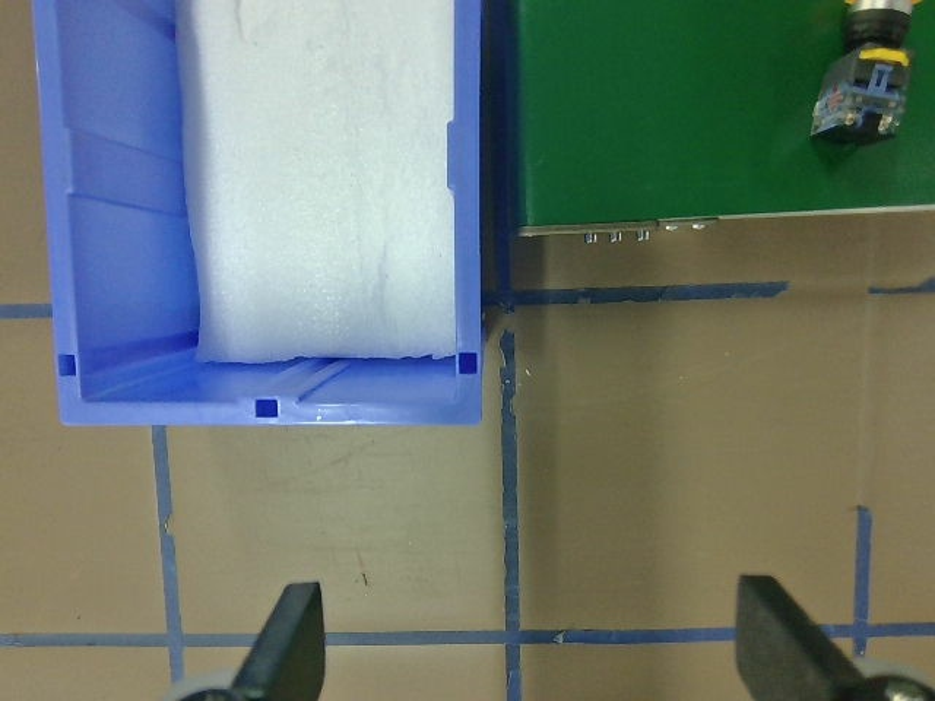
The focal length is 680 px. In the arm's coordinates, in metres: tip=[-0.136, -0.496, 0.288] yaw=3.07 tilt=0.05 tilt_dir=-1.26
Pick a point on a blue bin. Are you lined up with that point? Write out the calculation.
Blue bin: pixel (124, 284)
Where the gripper would land: (501, 407)
Gap right in the image ≈ -0.201 m
Gap up in the image ≈ 0.084 m
Image right, in the arm's axes = (cos(yaw), sin(yaw)) = (cos(3.07), sin(3.07)) = (-0.997, 0.072)
Image up, in the arm's axes = (-sin(yaw), cos(yaw)) = (-0.072, -0.997)
Move = gap right * image right + gap up * image up = -0.201 * (-0.997, 0.072) + 0.084 * (-0.072, -0.997) = (0.194, -0.098) m
New position = tip + move = (-0.136, -0.496) + (0.194, -0.098) = (0.058, -0.594) m
Length of the move = sqrt(0.194^2 + (-0.098)^2) = 0.217 m
Lined up (within 0.02 m)? 0.217 >= 0.02, so no
